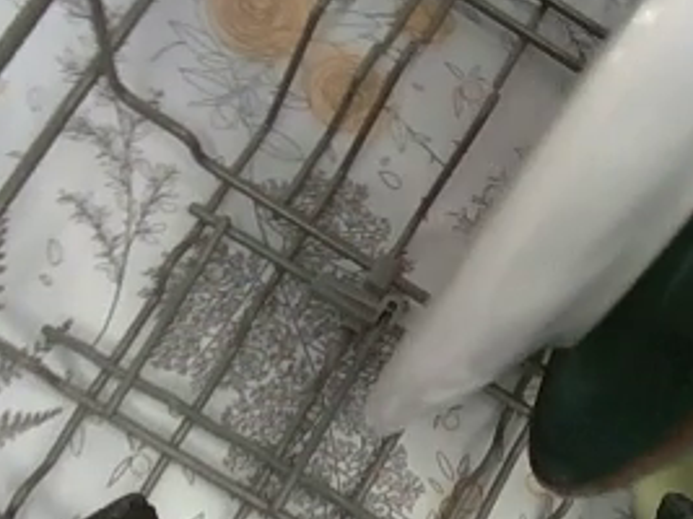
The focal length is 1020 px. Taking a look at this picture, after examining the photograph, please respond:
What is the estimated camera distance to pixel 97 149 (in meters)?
0.342

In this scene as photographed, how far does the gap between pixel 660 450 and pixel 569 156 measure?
6.4 cm

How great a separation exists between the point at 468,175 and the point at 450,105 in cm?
2.5

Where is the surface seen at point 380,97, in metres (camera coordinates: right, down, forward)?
(0.011, -0.051, 0.334)

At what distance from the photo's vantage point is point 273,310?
33.3 cm

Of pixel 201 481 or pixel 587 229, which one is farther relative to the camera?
pixel 201 481

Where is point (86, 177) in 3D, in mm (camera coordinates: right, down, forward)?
(-83, -25, 339)

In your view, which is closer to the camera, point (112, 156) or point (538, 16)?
point (112, 156)

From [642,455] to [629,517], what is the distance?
148mm

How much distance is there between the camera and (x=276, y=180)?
345 millimetres

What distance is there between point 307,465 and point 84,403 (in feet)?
0.232

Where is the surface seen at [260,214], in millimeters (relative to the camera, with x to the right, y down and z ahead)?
(-28, -14, 342)

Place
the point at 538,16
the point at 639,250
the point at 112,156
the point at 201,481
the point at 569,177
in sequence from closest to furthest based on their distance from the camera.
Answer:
1. the point at 569,177
2. the point at 639,250
3. the point at 201,481
4. the point at 112,156
5. the point at 538,16

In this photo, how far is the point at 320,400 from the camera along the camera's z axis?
32.7 cm

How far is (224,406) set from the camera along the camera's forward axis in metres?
0.323

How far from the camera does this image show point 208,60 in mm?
354

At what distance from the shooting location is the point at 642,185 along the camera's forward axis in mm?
163

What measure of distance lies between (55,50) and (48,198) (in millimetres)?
50

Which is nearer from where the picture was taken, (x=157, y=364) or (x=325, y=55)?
(x=157, y=364)

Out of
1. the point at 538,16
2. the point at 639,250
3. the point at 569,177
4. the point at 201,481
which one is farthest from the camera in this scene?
the point at 538,16

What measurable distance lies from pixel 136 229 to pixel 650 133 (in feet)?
0.701

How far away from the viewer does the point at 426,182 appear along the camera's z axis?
0.351m

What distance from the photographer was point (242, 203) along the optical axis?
34.2 centimetres
